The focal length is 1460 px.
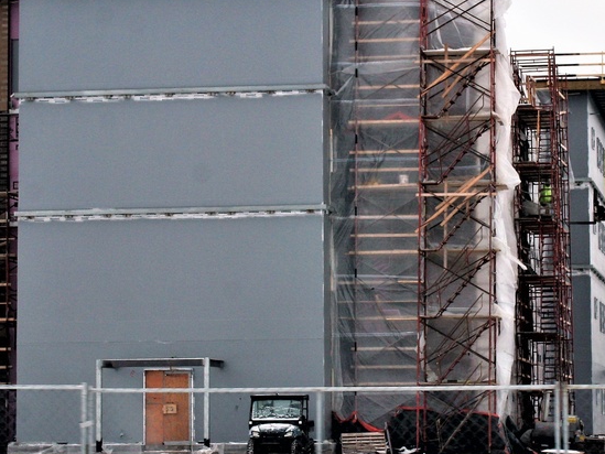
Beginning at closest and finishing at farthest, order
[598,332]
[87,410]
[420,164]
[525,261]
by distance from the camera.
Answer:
[87,410]
[420,164]
[525,261]
[598,332]

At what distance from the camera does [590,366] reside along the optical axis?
61.8 meters

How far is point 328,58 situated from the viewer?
44953mm

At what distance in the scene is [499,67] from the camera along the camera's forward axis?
44518 mm

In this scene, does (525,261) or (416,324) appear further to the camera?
(525,261)

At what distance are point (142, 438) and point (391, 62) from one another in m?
13.7

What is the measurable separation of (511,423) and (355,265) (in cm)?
675

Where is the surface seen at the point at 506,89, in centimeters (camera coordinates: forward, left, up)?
(4477, -631, 425)

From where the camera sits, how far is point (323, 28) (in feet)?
146

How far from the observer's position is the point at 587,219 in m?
63.1

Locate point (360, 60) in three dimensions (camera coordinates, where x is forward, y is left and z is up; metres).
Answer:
(45.15, -1.81, 5.19)

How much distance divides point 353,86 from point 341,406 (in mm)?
9798

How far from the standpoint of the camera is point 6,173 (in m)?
51.3

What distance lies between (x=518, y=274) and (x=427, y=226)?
315 inches

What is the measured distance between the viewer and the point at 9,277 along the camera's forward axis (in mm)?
50443

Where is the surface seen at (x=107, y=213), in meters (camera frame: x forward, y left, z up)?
(45.05, 5.97, 0.43)

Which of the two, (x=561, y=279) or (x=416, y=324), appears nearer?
(x=416, y=324)

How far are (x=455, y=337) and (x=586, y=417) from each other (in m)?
20.3

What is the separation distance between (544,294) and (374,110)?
15308 mm

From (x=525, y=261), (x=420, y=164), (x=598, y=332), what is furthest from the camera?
(x=598, y=332)

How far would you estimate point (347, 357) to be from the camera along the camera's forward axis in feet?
145

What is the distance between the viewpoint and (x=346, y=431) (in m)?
43.4

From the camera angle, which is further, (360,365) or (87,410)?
(360,365)
